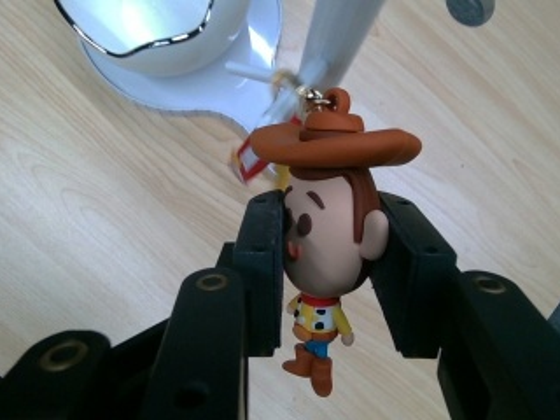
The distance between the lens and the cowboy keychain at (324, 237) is 9.2 centimeters.
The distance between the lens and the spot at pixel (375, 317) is 33.1 centimeters.
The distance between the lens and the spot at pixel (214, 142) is 32.7 centimeters.
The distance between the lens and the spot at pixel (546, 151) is 35.2 centimeters.
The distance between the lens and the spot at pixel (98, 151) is 32.0 centimeters.
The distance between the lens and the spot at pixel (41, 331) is 31.0 centimeters.
